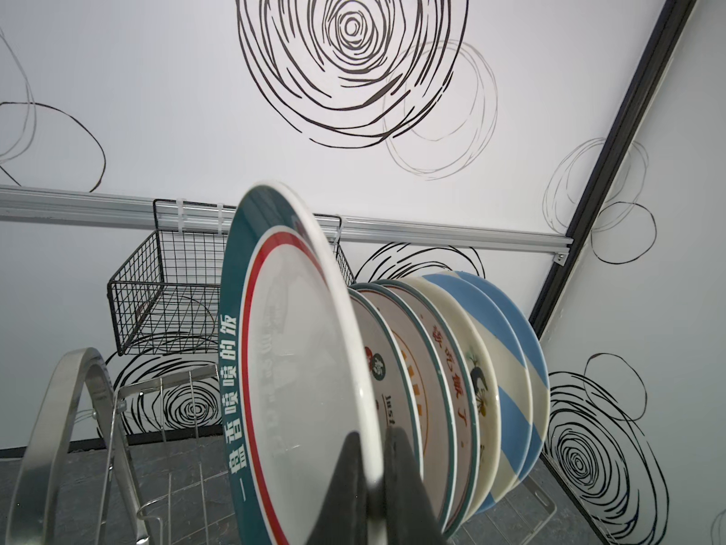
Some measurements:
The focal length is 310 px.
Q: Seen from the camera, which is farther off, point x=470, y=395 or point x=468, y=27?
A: Point x=468, y=27
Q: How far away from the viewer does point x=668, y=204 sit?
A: Approx. 50.8 cm
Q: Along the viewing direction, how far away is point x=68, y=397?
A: Approx. 17.7 cm
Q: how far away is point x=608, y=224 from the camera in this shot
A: Approx. 60.2 cm
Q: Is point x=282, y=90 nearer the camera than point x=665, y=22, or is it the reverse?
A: Point x=282, y=90
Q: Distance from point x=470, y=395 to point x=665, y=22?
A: Approx. 72.2 cm
